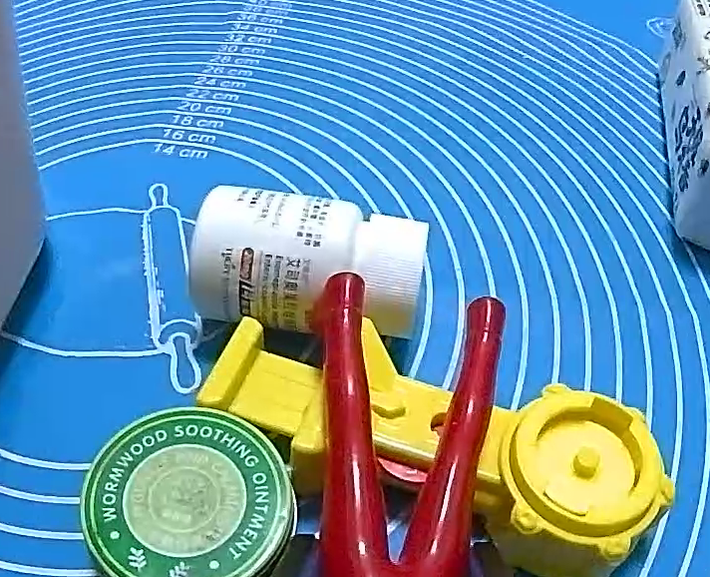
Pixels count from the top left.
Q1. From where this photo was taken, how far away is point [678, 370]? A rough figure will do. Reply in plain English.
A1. Somewhere near 8 in.

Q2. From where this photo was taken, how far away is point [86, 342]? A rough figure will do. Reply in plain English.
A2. Somewhere near 8 in.

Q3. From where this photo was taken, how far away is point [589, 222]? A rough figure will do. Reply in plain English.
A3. Somewhere near 10 in.

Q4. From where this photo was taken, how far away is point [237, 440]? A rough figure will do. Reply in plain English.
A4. Somewhere near 7 in.

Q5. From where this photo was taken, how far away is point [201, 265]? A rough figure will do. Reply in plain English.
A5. Somewhere near 8 in.

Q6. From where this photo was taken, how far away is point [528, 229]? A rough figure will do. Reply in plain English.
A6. Somewhere near 10 in.

